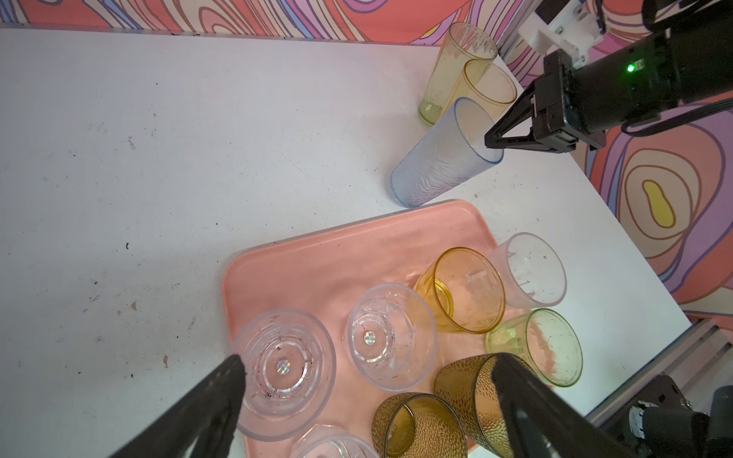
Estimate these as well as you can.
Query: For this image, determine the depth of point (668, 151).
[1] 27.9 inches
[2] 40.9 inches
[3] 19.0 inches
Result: 3
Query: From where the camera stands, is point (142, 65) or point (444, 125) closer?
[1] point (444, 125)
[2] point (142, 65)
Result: 1
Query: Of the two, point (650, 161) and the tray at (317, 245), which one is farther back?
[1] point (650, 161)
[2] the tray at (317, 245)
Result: 1
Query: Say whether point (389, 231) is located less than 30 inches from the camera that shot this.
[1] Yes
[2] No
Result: 1
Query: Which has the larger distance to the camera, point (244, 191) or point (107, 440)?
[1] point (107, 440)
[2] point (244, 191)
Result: 2
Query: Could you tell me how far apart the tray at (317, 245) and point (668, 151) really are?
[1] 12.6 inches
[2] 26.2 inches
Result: 2
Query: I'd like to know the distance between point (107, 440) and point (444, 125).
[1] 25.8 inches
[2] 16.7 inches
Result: 2
